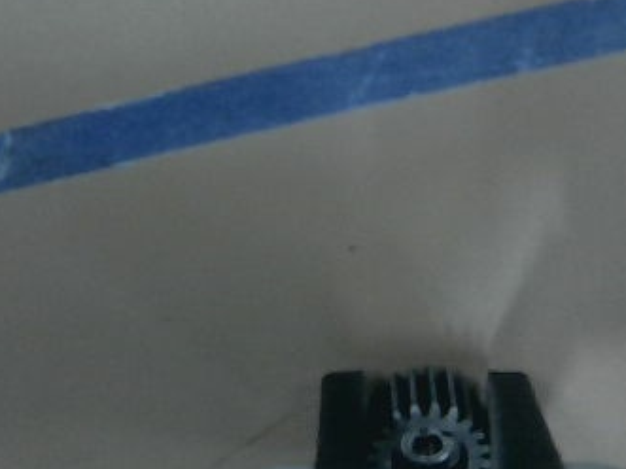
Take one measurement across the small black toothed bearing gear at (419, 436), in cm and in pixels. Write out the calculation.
True size ≈ 1.7 cm
Opposite edges: (377, 436), (486, 436)
Apparent size = 486 - 377 = 109 px
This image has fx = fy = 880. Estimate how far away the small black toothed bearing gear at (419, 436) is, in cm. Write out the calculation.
Depth = focal length * true size / apparent size = 880 * 1.7 / 109 = 13.7 cm
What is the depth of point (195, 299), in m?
0.153
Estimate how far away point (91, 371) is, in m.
0.158
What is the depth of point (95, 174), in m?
0.145
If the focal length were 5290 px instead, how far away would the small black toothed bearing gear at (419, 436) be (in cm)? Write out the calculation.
Depth = focal length * true size / apparent size = 5290 * 1.7 / 109 = 82.5 cm
